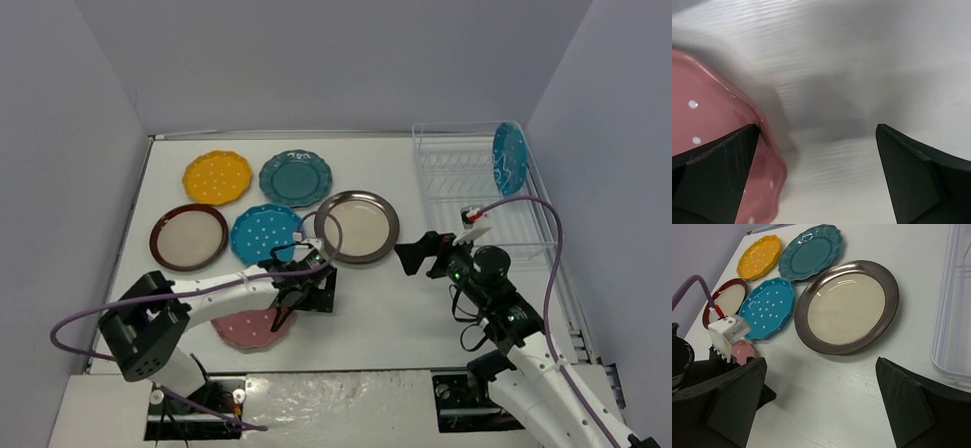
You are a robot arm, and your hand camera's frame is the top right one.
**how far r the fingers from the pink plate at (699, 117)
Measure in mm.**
85 mm

